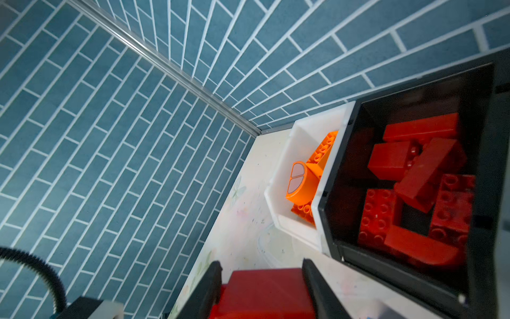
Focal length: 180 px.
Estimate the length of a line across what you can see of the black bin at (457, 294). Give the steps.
True size ≈ 18.3 cm
Edge pixels: (405, 296), (420, 78)
Apparent size = √((420 − 405)² + (296 − 78)²) = 219 px
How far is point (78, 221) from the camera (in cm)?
52.8
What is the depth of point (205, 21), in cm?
36.3
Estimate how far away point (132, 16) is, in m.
0.472
